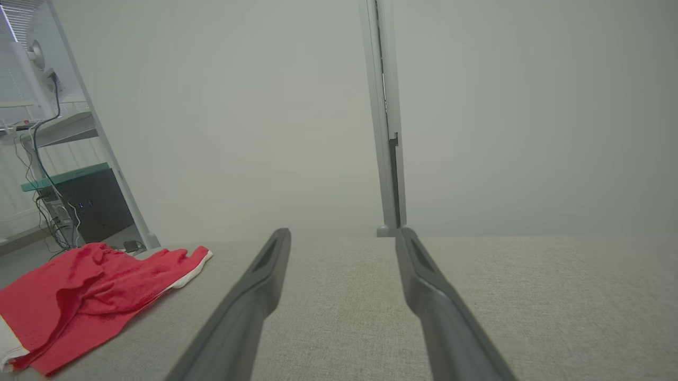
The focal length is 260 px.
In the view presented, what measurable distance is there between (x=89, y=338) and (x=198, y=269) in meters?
0.152

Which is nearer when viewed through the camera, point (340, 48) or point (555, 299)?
point (555, 299)

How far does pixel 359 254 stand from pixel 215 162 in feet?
2.144

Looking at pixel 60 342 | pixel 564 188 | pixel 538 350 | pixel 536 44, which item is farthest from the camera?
pixel 564 188

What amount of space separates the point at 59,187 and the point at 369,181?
1824 mm

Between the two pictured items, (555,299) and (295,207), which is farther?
(295,207)

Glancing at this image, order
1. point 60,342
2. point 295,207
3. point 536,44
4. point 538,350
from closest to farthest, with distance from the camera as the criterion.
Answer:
point 538,350 < point 60,342 < point 536,44 < point 295,207

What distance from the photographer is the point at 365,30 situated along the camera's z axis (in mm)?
592

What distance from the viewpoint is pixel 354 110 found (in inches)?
26.25

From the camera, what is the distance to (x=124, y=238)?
173.9cm

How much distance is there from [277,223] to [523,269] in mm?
703

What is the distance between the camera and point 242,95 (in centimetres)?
72.8

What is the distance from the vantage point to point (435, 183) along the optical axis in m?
0.683

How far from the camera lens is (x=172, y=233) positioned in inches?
40.42

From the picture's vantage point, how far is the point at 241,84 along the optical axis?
28.12 inches

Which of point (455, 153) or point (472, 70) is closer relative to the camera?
point (472, 70)

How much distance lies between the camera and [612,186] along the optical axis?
0.570 metres

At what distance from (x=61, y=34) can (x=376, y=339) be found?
4.194 ft

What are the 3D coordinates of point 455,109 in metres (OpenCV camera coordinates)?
(0.267, -0.238, 0.603)

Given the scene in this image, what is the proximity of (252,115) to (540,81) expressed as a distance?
27.49 inches

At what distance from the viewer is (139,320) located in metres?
0.324

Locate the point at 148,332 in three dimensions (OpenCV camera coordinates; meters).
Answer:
(-0.225, 0.142, 0.302)

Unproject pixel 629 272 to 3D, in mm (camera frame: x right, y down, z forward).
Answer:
(324, 68, 279)
